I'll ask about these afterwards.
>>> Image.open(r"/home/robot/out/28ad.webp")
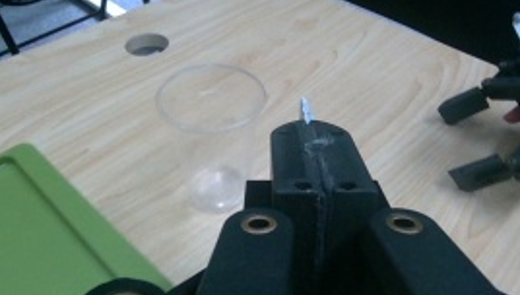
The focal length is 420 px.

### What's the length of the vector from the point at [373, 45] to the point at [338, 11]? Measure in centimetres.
9.2

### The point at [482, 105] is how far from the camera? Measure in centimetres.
37.4

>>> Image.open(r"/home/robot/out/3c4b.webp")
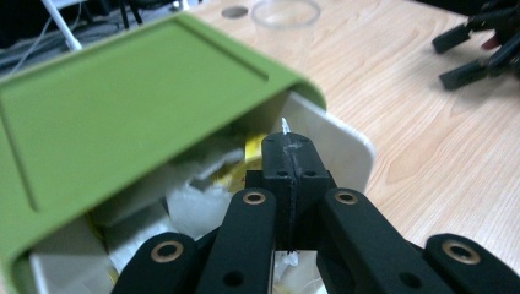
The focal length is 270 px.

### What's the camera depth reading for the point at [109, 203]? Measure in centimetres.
17.5

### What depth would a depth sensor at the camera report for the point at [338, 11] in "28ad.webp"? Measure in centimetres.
55.8

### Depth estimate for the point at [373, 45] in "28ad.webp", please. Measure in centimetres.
49.6

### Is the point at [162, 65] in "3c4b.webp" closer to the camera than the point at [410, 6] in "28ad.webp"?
yes

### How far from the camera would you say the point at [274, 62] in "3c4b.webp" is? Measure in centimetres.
14.7

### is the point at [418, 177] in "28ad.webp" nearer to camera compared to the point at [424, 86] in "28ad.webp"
yes

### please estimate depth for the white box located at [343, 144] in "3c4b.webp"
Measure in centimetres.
13.4

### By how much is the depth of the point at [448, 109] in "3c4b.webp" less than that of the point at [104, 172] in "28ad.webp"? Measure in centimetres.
5.0

